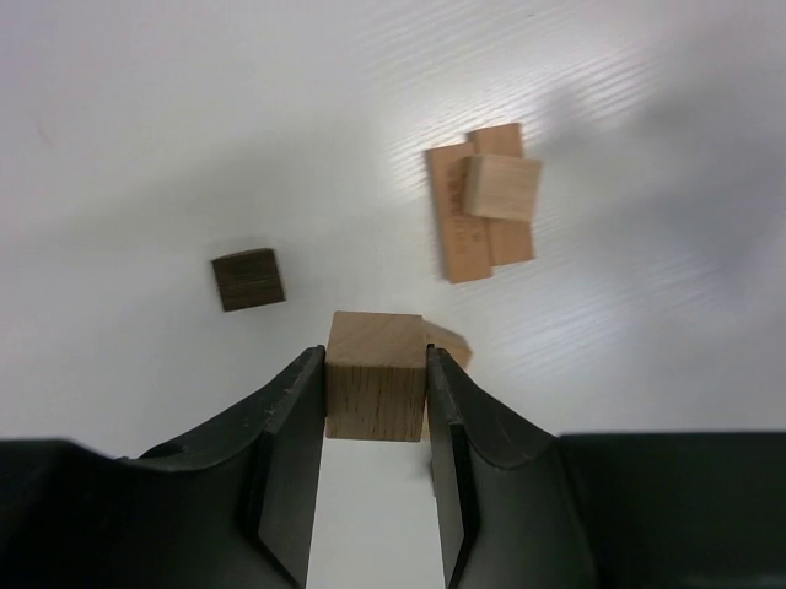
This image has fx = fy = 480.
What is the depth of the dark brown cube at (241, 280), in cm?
26.3
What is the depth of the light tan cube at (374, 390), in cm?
13.9
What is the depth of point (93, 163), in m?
0.255
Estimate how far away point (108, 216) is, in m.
0.263
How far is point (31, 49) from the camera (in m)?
0.240
